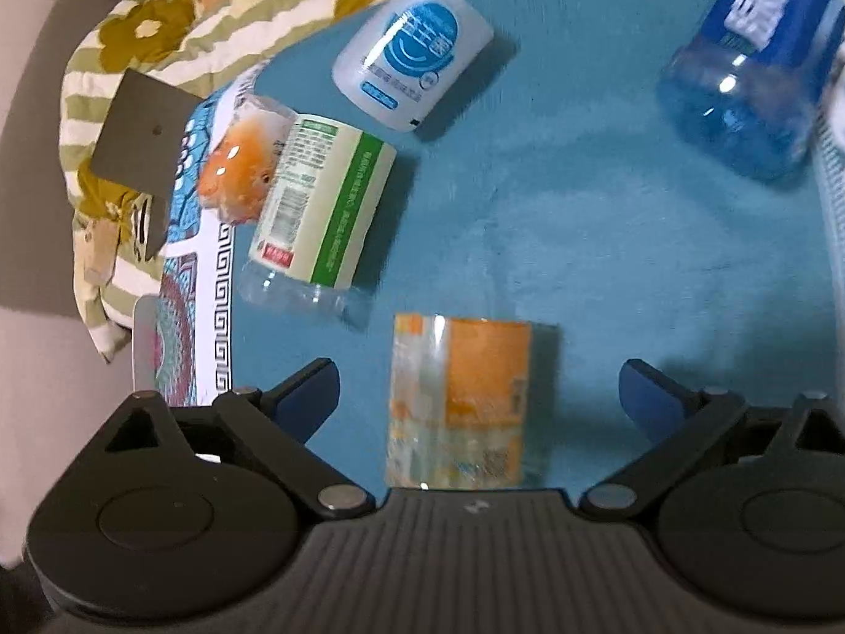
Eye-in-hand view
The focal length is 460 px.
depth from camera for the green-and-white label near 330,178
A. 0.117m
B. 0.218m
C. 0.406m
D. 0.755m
B
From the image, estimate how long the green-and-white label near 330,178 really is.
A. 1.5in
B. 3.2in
B
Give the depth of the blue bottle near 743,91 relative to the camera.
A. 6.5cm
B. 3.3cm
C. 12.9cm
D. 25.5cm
C
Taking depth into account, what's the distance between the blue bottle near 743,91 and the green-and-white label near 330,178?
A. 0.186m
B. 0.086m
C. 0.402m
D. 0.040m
A
